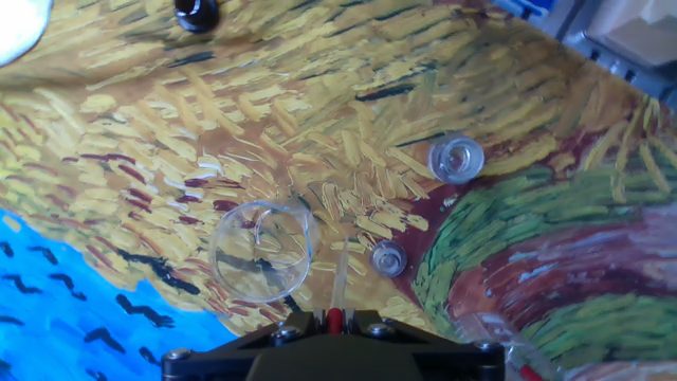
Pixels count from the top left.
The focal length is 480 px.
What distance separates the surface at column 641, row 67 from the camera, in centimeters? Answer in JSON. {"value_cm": 47.4}
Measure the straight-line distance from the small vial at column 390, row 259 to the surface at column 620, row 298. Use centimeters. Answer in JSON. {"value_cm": 23.6}
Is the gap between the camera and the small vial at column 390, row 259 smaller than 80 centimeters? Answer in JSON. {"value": true}
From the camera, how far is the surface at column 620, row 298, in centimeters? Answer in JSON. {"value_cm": 48.7}
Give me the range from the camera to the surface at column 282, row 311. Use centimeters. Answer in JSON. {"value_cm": 50.3}
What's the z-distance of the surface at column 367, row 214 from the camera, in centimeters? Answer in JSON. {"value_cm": 49.5}
